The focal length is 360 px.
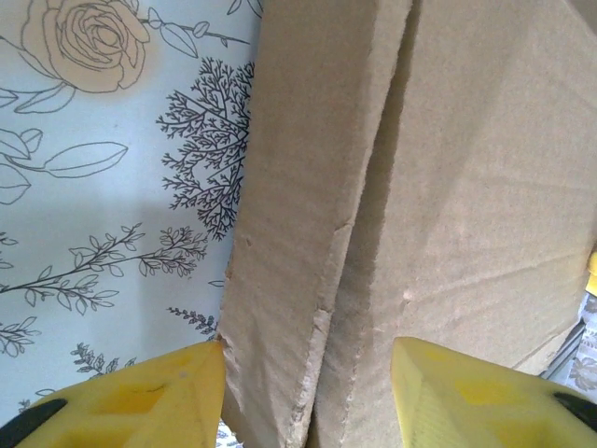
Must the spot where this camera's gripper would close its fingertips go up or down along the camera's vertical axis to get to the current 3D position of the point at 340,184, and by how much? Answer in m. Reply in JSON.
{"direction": "up", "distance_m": 0.044}

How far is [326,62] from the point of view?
3.36 inches

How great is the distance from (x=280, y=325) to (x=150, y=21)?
90mm

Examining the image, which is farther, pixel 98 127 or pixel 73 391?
pixel 98 127

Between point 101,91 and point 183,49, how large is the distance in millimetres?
26

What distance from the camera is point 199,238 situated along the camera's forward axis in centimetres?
12.5

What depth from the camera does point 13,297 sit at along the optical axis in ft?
0.31

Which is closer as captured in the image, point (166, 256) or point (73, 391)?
point (73, 391)

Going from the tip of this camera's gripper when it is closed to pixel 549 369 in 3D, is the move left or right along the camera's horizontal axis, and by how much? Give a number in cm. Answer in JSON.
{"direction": "right", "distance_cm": 38.2}

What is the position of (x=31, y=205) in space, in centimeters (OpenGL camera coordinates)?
(-6.9, 0.5, -9.2)

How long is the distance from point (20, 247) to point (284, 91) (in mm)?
80

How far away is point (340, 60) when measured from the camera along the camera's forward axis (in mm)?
82

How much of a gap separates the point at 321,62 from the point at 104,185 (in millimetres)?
68

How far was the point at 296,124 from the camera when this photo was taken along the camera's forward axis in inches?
3.70

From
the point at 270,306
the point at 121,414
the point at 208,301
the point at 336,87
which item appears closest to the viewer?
the point at 121,414

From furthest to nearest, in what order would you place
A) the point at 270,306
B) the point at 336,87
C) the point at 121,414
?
the point at 270,306
the point at 336,87
the point at 121,414

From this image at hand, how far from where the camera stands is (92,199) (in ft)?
0.33

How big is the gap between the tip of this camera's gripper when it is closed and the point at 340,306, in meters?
0.02

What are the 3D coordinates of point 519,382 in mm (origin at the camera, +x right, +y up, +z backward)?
(41, -29, -67)

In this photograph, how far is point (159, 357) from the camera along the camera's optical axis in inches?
3.17

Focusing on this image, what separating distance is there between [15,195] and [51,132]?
0.059 ft

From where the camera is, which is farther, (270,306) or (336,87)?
(270,306)

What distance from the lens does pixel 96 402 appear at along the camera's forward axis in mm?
65

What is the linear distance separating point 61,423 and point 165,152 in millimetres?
75

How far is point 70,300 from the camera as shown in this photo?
0.10m

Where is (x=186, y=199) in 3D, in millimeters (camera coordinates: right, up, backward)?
(-38, 8, -118)

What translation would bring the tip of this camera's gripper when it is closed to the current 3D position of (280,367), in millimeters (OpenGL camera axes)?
(-8, -5, -6)
